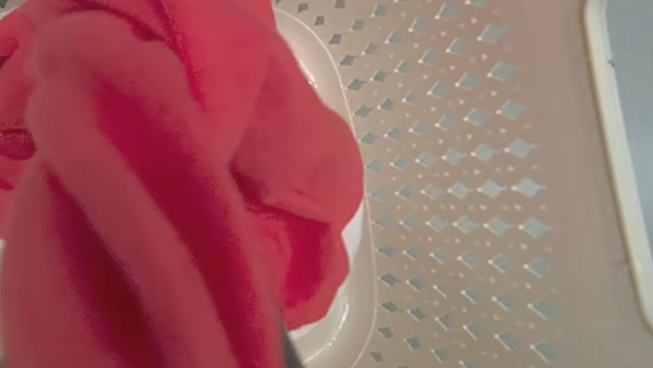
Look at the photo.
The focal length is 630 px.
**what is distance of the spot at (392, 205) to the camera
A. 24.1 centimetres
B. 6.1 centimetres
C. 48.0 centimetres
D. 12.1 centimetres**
A

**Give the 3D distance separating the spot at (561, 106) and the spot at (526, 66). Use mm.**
13 millimetres

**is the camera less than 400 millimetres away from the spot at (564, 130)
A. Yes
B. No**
A

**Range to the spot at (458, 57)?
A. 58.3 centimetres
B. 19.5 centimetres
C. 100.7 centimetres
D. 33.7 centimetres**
B

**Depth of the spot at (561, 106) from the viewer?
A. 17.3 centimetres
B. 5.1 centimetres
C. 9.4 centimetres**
A

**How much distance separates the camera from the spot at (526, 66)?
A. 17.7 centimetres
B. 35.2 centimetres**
A

